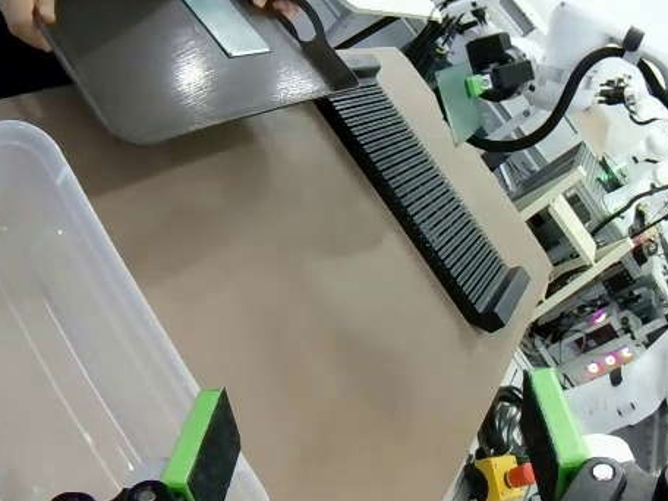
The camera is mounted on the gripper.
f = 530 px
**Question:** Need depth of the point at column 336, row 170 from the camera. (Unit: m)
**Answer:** 0.724 m.

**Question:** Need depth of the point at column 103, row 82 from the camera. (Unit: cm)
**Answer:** 42.8 cm.

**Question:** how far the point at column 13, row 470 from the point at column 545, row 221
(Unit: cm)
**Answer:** 252.8 cm.

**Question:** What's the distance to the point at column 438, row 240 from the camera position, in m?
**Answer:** 0.772 m.

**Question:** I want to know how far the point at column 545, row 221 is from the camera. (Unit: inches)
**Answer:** 97.2 in.

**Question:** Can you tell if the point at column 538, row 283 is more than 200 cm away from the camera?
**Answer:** No.

